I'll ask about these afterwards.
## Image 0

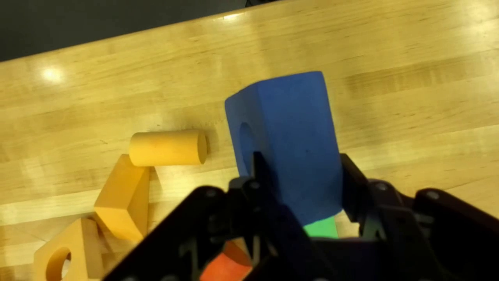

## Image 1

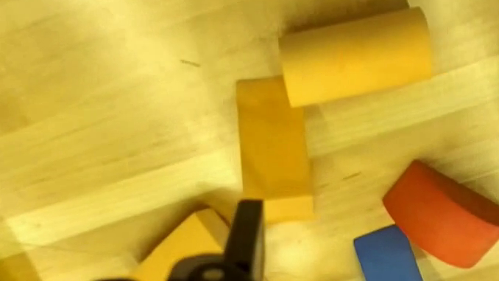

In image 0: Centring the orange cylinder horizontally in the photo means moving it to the right.
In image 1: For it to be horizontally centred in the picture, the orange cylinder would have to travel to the left.
